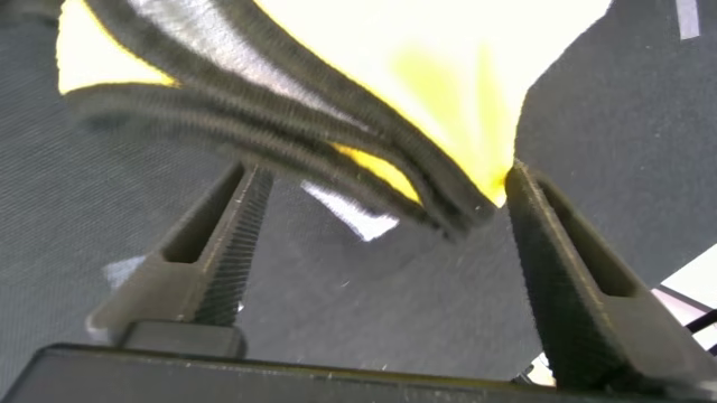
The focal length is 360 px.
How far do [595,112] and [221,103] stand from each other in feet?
0.643

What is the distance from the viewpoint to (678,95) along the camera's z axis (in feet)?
0.690

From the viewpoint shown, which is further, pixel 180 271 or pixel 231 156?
pixel 231 156

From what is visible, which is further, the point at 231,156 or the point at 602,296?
the point at 231,156

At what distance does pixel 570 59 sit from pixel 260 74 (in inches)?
6.23

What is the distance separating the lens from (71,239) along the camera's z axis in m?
0.149

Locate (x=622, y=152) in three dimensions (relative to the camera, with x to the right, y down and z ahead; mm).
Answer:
(159, -28, 210)

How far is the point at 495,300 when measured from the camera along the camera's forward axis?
0.212 meters

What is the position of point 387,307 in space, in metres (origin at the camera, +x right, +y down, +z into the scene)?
(0.019, 0.058, 0.195)

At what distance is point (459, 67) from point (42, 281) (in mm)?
202

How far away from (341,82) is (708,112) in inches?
9.05

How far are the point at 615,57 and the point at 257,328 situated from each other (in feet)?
0.779

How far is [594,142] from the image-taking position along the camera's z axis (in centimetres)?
20.3

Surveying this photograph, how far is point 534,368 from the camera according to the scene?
23.2 cm

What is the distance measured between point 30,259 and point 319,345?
13.4cm

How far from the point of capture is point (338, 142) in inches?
6.64

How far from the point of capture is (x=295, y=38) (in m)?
0.153

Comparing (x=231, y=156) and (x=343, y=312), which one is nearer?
(x=231, y=156)

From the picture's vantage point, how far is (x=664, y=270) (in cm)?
24.3

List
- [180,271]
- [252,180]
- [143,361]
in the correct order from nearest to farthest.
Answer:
[143,361], [180,271], [252,180]

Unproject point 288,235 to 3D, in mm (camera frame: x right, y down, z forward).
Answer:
(-30, 17, 174)

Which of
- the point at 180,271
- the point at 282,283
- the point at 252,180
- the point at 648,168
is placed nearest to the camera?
the point at 180,271

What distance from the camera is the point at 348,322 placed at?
192 mm
